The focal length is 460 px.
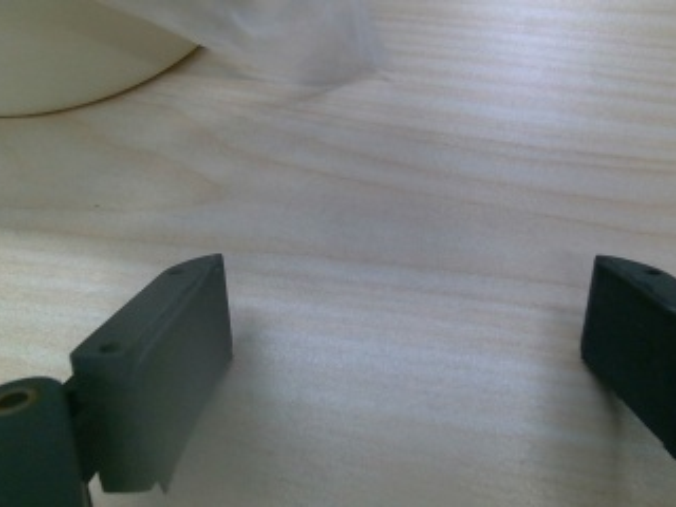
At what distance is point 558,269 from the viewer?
0.127 metres

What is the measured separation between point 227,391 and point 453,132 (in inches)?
4.20

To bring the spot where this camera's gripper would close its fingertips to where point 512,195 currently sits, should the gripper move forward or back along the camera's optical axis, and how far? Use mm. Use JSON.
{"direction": "forward", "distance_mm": 27}

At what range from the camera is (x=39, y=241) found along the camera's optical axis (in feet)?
0.476

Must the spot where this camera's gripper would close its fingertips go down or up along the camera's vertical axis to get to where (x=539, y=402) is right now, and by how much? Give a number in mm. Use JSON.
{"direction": "down", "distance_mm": 29}

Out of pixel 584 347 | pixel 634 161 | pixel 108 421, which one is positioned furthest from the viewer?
pixel 634 161

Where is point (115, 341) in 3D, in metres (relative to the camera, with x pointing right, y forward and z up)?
(-0.032, 0.068, -0.013)

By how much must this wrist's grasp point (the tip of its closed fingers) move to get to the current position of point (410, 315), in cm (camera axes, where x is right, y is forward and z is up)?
(0.4, 1.3, -0.9)

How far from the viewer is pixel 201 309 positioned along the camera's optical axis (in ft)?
0.284

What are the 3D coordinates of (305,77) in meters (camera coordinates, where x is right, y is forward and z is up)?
(-0.011, 0.166, 0.063)

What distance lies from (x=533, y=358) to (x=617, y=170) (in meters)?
0.070

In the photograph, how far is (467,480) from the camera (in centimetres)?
10.5

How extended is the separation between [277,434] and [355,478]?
2.2 cm

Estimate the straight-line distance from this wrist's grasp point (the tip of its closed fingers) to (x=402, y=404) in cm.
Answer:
2.9

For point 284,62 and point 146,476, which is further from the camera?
point 284,62

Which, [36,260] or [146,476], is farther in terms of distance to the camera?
[36,260]

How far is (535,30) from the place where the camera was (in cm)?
17.2

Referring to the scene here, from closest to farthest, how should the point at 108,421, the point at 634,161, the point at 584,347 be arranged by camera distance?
the point at 108,421 → the point at 584,347 → the point at 634,161

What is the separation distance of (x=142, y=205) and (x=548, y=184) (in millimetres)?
127

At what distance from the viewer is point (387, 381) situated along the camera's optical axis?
11.7 cm

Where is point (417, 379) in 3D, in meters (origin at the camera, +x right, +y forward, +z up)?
(0.021, 0.116, -0.032)

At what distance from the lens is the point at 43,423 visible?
0.189ft

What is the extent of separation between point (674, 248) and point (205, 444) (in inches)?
5.48

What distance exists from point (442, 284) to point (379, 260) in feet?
0.063

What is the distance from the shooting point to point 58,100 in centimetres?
16.4

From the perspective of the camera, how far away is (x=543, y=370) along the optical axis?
11.5cm

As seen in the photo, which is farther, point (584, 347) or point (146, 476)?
point (584, 347)
